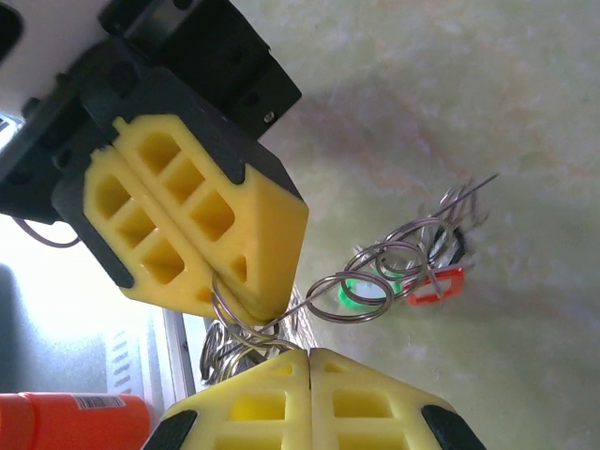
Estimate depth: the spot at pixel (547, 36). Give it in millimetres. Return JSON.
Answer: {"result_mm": 277}
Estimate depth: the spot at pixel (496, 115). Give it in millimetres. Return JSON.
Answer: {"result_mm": 269}
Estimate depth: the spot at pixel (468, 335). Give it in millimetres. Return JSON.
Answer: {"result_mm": 221}
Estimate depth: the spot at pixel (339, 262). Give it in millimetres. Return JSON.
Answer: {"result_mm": 274}
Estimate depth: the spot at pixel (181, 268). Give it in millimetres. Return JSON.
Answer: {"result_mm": 106}
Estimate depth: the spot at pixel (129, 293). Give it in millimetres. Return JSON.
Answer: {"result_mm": 101}
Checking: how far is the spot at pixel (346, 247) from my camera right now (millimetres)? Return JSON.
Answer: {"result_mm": 277}
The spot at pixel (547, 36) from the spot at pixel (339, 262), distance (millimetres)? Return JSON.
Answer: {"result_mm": 236}
